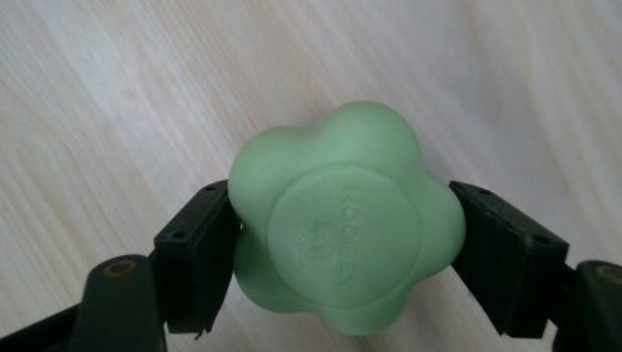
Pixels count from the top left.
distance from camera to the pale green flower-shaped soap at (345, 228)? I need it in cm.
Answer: roughly 7.0 cm
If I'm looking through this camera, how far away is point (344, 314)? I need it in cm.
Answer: roughly 7.5 cm
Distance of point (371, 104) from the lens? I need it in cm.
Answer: roughly 7.7 cm
